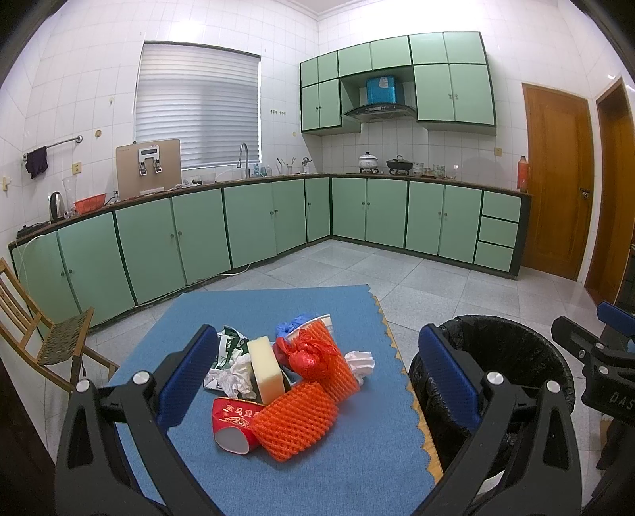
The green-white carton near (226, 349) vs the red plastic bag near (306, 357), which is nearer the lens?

the red plastic bag

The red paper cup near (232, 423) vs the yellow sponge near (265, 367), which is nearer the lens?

the red paper cup

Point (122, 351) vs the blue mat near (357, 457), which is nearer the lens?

the blue mat near (357, 457)

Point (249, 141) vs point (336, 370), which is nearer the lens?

point (336, 370)

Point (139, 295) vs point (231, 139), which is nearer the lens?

point (139, 295)

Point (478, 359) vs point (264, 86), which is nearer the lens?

point (478, 359)

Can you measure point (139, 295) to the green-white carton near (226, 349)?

1498 millimeters

